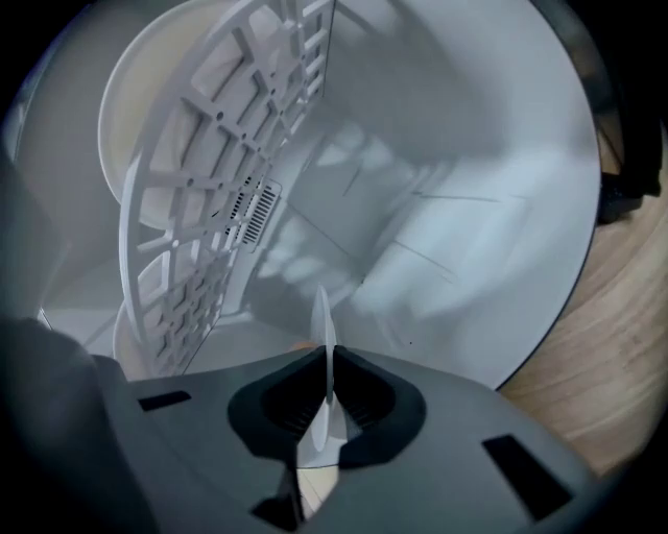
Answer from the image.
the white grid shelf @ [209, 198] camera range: 9 cm
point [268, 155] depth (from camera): 13 cm
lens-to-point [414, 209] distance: 16 cm
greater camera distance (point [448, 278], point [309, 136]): Point [309, 136]
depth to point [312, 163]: 18 cm
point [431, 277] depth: 11 cm
